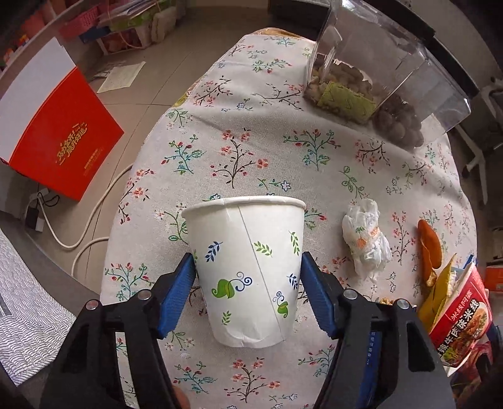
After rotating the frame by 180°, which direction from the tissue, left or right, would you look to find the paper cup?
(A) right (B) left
A
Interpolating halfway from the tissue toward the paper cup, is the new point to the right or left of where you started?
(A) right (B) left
B
